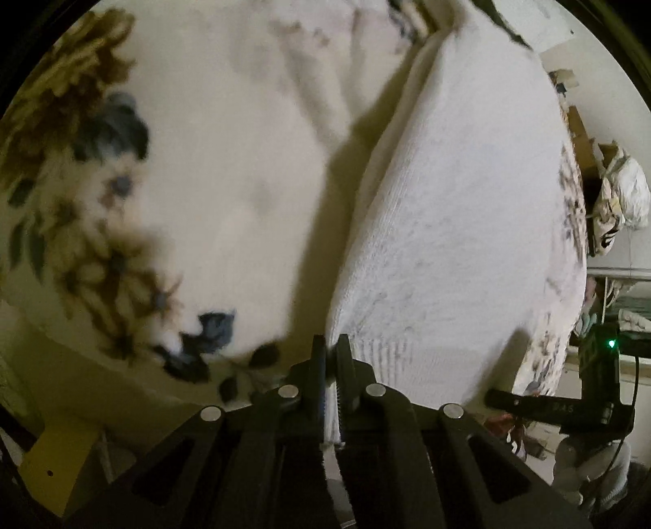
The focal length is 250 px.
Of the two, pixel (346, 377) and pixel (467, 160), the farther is pixel (467, 160).
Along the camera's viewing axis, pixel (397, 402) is 2.5 in out.
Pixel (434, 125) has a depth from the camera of 3.8 in.
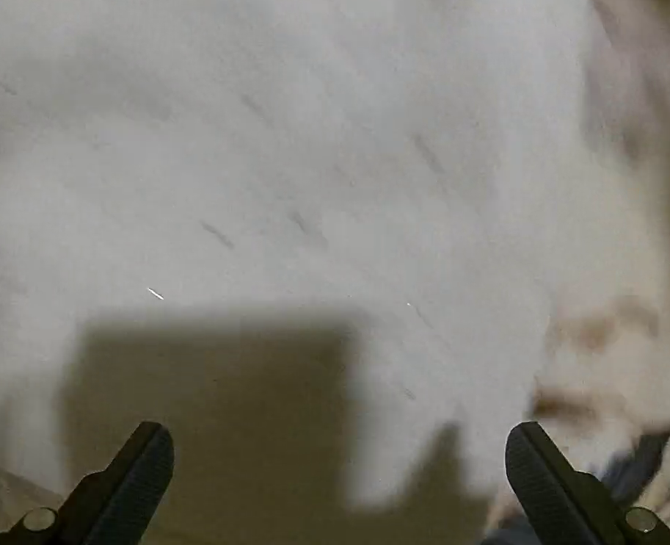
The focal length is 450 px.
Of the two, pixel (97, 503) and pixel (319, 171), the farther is pixel (319, 171).
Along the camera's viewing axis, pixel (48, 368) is 4.6 in out.
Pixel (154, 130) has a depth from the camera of 4.6 in.
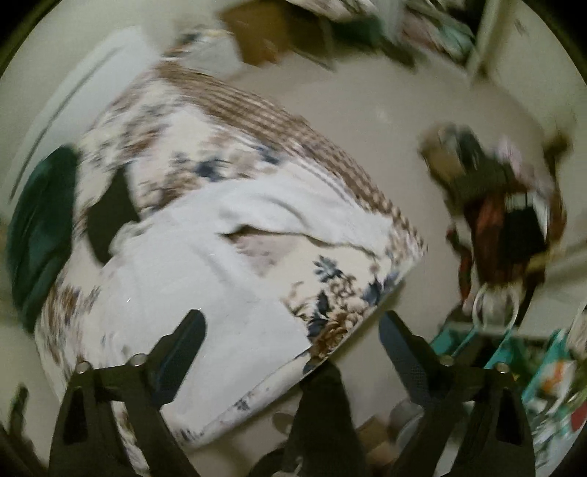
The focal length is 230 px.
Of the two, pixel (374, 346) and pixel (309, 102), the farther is pixel (309, 102).
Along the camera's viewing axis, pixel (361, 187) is 17.9 in out.
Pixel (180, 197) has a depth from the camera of 20.9 in.
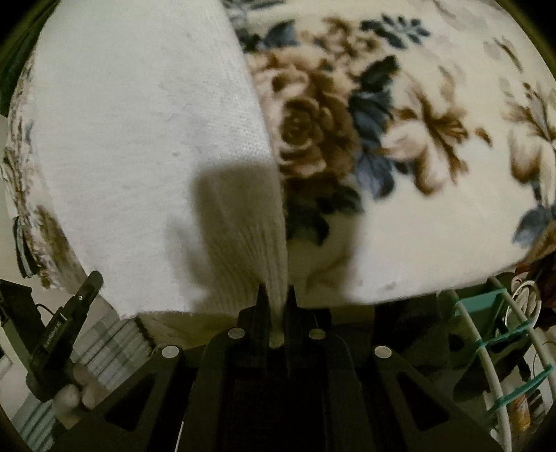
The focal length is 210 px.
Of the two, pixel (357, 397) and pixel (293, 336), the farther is pixel (293, 336).
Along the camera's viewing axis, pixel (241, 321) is 3.5 in out.
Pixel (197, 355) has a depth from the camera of 2.7 in.
